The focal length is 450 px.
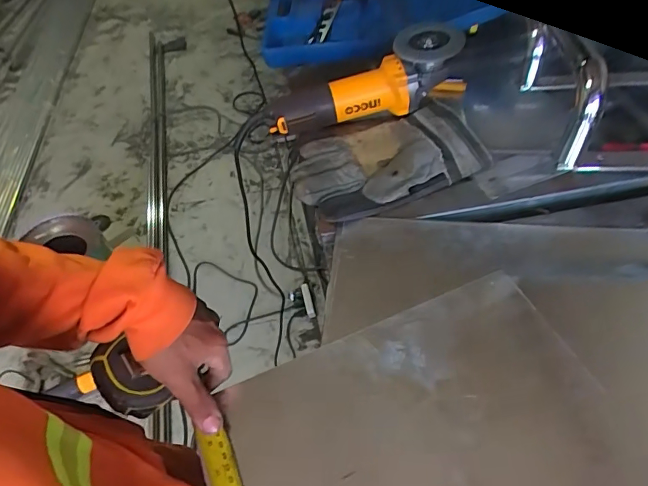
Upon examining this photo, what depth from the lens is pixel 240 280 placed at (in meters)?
1.586

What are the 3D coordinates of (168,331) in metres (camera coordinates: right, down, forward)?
(-0.123, 0.070, 0.352)

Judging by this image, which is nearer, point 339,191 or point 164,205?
point 339,191

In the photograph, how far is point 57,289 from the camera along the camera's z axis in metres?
0.327

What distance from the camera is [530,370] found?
16.22 inches

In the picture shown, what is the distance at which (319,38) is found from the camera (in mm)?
843

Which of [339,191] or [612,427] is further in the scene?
[339,191]

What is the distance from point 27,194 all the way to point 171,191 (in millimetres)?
608

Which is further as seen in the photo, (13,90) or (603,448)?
(13,90)

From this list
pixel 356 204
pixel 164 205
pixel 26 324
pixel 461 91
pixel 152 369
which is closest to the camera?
pixel 26 324

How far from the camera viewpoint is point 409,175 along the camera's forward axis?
1.853 feet

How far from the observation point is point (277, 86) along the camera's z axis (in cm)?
220.7

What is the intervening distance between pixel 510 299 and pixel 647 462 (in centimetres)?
17.0

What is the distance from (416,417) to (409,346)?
0.068 m

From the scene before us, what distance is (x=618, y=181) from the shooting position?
55.7cm

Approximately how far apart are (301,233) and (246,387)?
1.246m

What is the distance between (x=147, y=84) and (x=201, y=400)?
7.349 feet

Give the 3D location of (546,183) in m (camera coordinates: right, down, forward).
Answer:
(0.281, -0.075, 0.565)

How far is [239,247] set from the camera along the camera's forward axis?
164.5 centimetres

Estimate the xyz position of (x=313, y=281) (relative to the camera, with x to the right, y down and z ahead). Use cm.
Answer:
(-3.6, 13.3, 154.7)

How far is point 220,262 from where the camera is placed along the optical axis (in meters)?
1.629

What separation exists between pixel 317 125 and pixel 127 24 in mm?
2218

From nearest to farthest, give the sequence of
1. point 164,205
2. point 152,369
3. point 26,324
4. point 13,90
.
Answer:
point 26,324 < point 152,369 < point 164,205 < point 13,90
